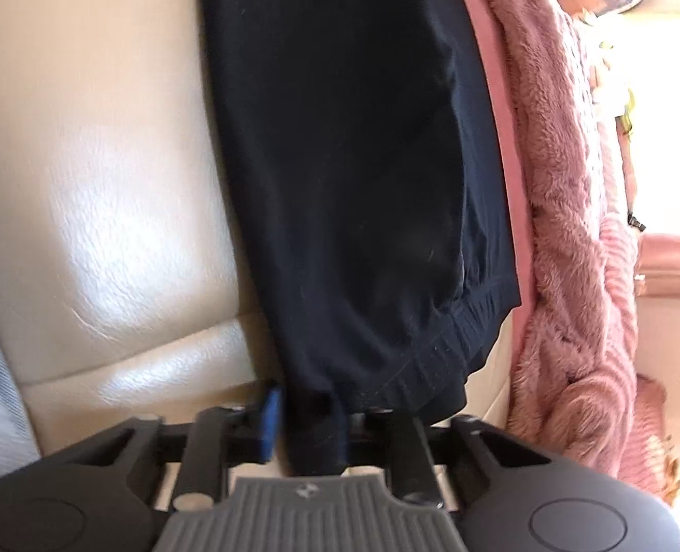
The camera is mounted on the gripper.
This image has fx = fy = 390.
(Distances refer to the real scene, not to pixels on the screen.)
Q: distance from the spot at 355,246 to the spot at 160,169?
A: 0.105 m.
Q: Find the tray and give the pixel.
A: No tray in this image.
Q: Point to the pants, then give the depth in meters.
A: 345,158, 0.195 m
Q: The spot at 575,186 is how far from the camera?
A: 0.475 m.
